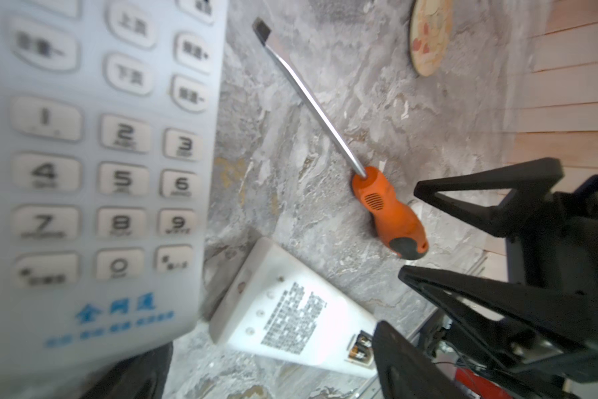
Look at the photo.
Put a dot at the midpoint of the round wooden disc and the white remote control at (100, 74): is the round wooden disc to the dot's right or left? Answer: right
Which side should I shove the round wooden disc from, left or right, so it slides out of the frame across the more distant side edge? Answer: right
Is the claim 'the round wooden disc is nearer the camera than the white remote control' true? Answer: no
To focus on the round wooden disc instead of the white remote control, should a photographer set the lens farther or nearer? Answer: farther
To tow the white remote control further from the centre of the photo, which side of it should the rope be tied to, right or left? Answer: left
